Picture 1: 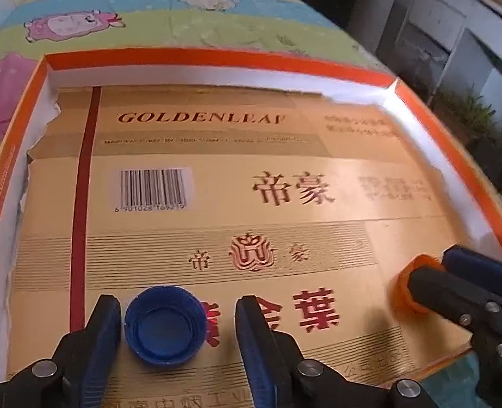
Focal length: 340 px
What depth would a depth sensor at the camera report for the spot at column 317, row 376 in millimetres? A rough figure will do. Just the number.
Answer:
76
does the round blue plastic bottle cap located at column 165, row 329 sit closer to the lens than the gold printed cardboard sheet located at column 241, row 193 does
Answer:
yes
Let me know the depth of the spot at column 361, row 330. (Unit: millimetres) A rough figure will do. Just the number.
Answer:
144
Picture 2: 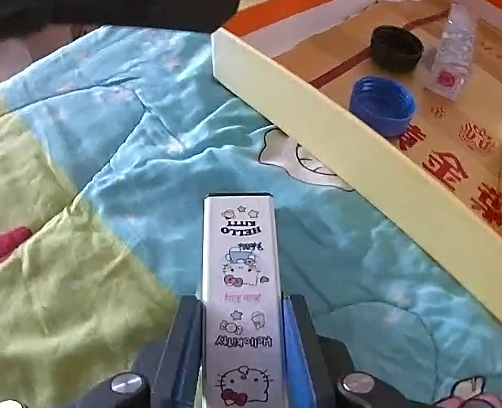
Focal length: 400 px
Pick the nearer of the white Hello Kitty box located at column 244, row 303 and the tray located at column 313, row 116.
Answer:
white Hello Kitty box
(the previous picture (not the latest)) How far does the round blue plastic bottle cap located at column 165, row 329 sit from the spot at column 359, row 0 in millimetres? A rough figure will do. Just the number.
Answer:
2611
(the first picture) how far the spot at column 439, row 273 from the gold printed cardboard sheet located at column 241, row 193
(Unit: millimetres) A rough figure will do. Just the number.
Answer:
107
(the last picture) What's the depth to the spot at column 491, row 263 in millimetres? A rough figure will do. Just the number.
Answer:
115
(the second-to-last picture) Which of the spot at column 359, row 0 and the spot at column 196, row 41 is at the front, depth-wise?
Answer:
spot at column 196, row 41
